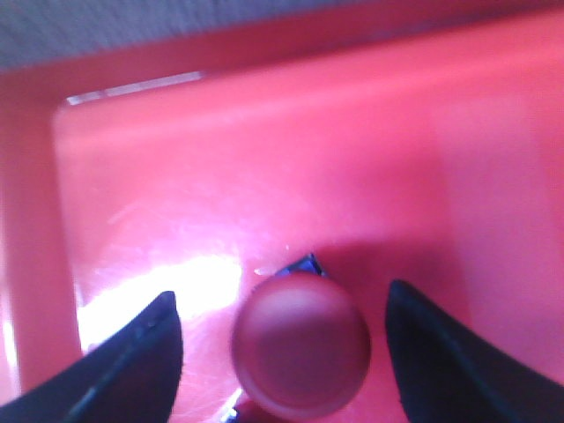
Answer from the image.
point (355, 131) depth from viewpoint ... 198 millimetres.
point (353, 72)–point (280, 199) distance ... 67 millimetres.
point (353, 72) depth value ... 200 millimetres.
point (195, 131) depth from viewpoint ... 202 millimetres.
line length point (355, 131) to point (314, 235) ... 51 millimetres.
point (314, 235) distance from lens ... 194 millimetres.
